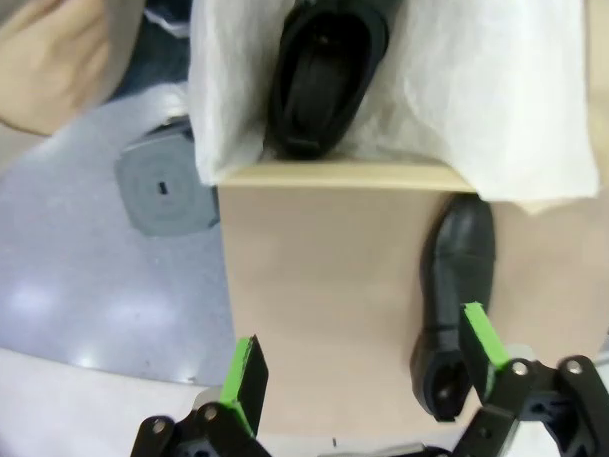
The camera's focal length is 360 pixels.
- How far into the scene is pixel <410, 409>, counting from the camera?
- Estimated at 47.5 centimetres.
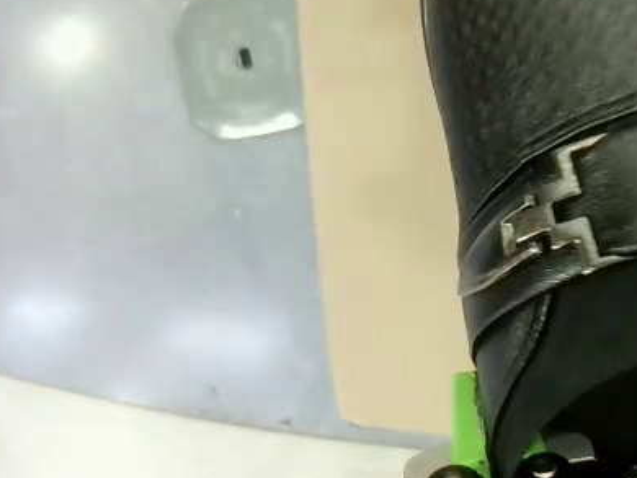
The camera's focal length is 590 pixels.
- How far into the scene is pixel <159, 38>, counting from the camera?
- Estimated at 139.4 centimetres.
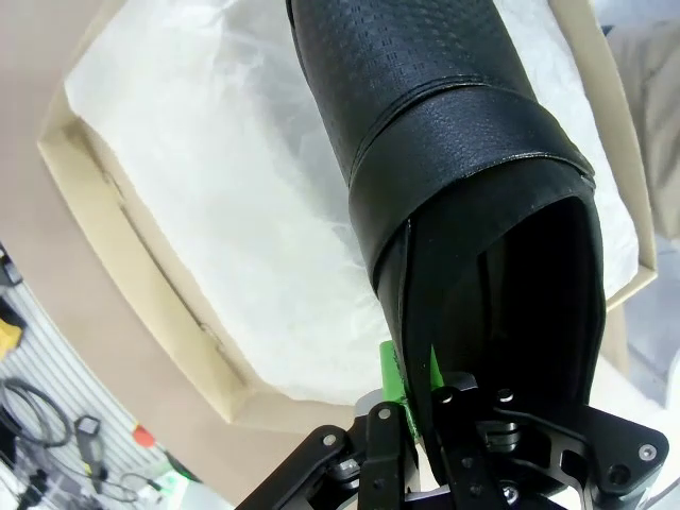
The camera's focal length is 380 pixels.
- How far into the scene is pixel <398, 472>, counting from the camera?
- Estimated at 8.5 centimetres.
